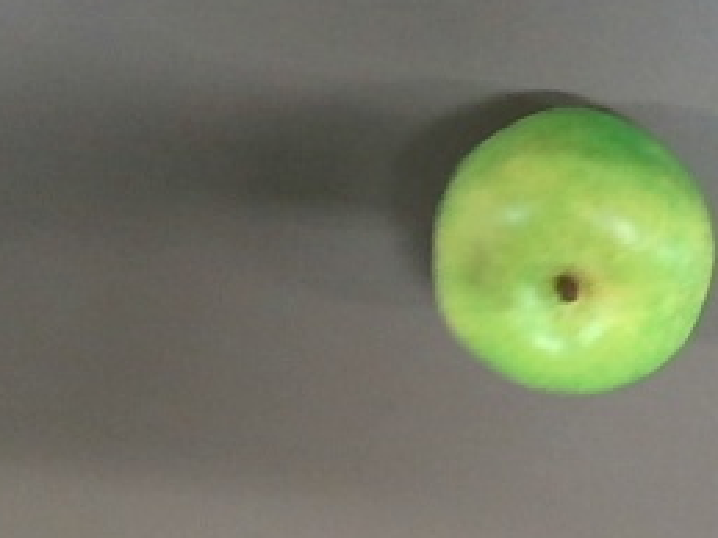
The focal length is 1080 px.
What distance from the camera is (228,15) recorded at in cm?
34.3

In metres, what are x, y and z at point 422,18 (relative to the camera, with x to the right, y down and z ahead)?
(0.020, -0.080, 0.336)

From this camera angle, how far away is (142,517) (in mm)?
433

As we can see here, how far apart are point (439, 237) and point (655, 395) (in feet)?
0.390

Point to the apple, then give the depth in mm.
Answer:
(575,248), 293 mm

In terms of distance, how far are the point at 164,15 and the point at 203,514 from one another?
19.6 cm

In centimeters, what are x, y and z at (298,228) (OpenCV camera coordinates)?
(-2.1, -1.4, 37.2)

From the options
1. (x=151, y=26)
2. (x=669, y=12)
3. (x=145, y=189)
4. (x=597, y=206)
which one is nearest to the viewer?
(x=597, y=206)

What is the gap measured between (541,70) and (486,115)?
0.91 inches

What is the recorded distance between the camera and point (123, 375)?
0.407 m

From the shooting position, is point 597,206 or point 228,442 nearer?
point 597,206

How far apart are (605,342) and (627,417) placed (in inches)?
3.89

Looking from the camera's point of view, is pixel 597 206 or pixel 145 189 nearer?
pixel 597 206

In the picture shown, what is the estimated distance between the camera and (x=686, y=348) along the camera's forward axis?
0.373m

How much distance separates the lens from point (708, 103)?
0.335 m

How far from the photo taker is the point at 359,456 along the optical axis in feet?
1.341

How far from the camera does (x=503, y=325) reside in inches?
12.07

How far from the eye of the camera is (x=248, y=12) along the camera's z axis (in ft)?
1.122
